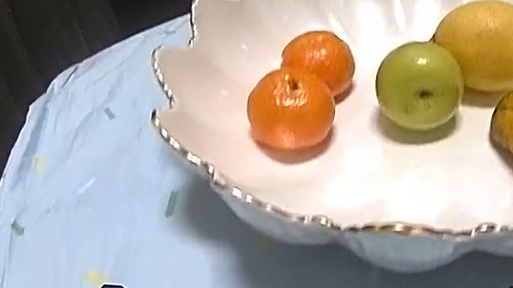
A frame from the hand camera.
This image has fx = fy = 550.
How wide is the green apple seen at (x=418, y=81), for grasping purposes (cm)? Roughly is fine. 5 cm
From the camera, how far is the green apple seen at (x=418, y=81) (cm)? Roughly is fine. 28 cm
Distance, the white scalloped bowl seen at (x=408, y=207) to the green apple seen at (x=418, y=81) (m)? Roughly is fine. 0.07 m
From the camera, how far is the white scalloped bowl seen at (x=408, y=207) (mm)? 263 mm
